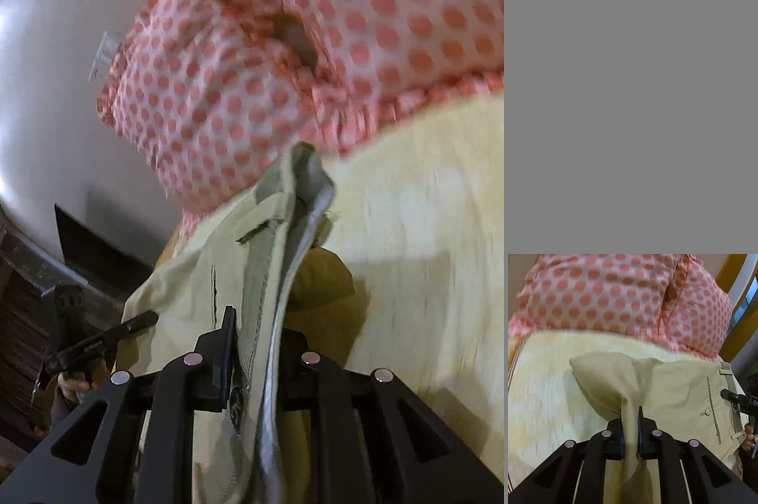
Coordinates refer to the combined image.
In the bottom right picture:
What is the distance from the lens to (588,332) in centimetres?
28.7

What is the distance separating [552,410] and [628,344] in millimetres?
239

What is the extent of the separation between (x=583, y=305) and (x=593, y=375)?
8.24 inches

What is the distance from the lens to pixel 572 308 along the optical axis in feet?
0.765

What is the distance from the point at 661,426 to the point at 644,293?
335mm

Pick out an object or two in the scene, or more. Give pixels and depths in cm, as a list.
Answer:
- pale yellow bedsheet (540, 401): 14.2 cm

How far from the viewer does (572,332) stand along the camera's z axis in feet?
0.870

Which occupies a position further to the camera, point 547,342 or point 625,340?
point 625,340

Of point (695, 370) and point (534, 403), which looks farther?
point (695, 370)

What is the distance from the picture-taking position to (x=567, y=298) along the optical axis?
213 millimetres

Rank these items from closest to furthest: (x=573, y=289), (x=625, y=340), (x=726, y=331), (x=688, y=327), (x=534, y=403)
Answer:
(x=534, y=403) → (x=573, y=289) → (x=625, y=340) → (x=688, y=327) → (x=726, y=331)

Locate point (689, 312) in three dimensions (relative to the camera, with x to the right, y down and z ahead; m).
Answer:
(0.213, -0.249, 0.368)

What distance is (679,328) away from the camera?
0.401m

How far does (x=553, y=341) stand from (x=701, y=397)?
0.335 metres

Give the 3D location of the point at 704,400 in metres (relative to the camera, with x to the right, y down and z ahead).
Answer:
(0.138, 0.042, 0.201)

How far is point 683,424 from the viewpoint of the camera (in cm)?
16.7

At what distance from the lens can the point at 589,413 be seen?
0.541 ft

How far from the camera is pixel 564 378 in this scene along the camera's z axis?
0.602 feet
